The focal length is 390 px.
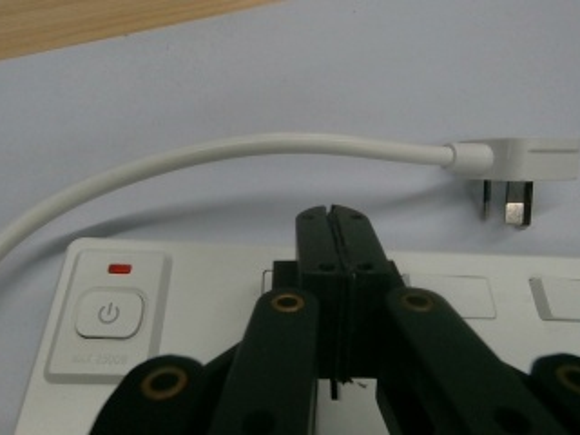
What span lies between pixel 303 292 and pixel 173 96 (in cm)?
14.7

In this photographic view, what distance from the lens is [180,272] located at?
121mm

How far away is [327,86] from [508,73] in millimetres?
105

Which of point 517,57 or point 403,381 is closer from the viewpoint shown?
point 403,381

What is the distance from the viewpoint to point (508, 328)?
0.12 m

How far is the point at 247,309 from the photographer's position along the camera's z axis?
0.387 feet

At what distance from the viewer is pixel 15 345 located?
0.426 ft

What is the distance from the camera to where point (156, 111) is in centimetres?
18.3

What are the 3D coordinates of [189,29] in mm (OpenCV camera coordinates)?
(-55, -102, 212)

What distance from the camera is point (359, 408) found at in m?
0.10

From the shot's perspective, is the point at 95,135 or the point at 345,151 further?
the point at 95,135

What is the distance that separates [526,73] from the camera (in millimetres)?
219

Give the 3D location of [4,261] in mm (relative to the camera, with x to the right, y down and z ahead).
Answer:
(-106, 16, 143)

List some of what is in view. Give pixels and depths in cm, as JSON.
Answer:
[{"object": "plug", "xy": [526, 164], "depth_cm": 14.2}, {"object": "power strip", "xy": [559, 318], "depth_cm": 12.4}]

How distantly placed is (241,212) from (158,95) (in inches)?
3.01

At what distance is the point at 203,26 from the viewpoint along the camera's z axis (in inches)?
8.44

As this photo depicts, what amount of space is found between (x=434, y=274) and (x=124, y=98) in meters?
0.16

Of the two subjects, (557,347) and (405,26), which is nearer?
(557,347)
